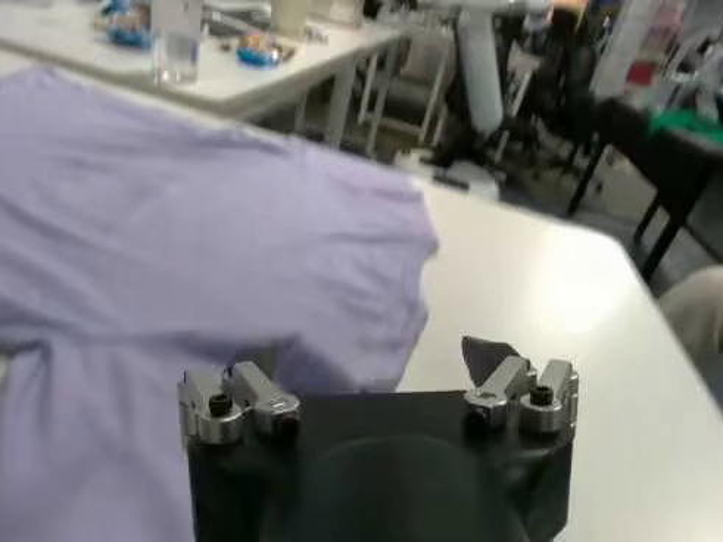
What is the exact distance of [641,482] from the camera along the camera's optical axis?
0.778ft

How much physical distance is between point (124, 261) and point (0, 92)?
0.298m

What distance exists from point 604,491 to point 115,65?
65.1 cm

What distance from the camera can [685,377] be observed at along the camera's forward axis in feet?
1.058

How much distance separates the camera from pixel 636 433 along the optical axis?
26.6cm

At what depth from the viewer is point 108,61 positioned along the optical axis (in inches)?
23.59

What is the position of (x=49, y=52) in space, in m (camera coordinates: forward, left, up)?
(0.586, 0.365, 0.256)

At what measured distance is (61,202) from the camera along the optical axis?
13.54 inches

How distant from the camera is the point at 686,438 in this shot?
27.3 centimetres

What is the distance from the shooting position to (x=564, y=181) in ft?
9.147

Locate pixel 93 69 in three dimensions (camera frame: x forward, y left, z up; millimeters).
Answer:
(583, 313, 235)

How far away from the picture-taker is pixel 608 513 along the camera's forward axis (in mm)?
218

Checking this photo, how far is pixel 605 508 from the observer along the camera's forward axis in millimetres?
220

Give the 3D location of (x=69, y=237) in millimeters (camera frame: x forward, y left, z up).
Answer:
(314, 184, 21)
